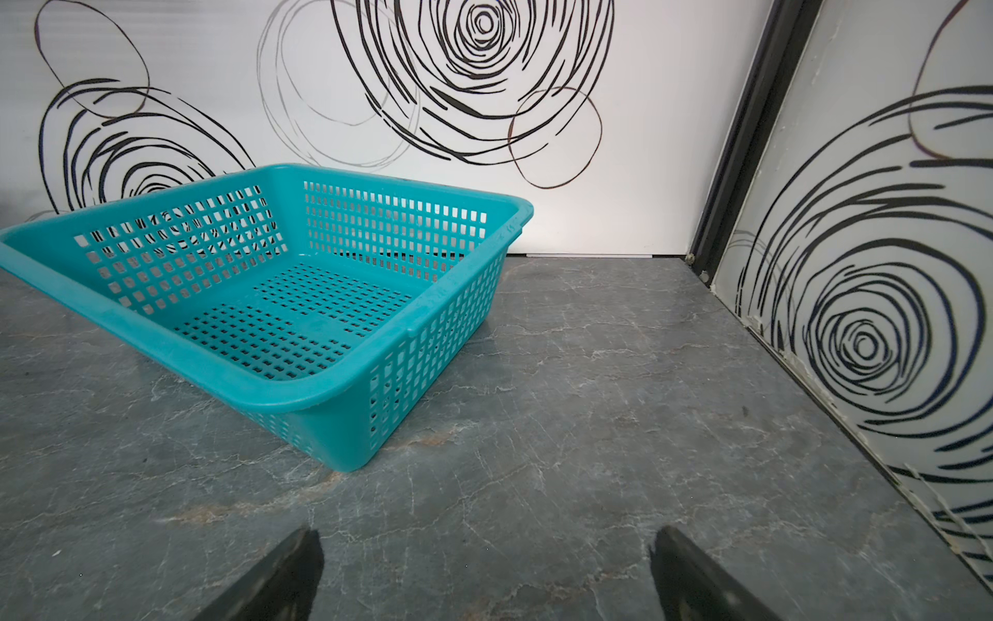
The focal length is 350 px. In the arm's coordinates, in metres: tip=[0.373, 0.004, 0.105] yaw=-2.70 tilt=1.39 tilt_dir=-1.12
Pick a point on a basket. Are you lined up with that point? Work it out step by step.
Basket: at (280, 301)
Where the gripper would land if lowered straight down: below the picture
Offset right in the picture ~ -0.230 m
Offset up in the picture ~ 0.256 m
Picture right, in the arm's axes = (cos(yaw), sin(yaw)) = (cos(-2.70), sin(-2.70)) = (-0.904, -0.427)
Picture up, in the arm's axes = (-sin(yaw), cos(yaw)) = (0.427, -0.904)
Move = offset right * picture right + offset up * picture up = -0.230 * (-0.904, -0.427) + 0.256 * (0.427, -0.904) = (0.317, -0.133) m
New position = tip + move = (0.373, 0.004) + (0.317, -0.133) = (0.690, -0.129) m
Length of the move = sqrt(0.317**2 + (-0.133)**2) = 0.344 m
Lined up (within 0.02 m)? 0.344 >= 0.02, so no
